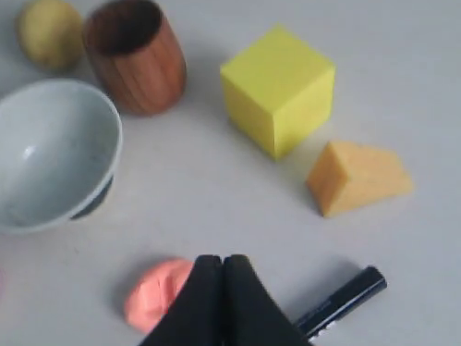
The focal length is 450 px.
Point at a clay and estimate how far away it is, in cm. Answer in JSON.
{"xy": [156, 292], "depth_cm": 31.0}
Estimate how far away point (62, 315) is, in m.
0.33
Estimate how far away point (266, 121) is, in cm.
32.8
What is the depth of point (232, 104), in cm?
36.2
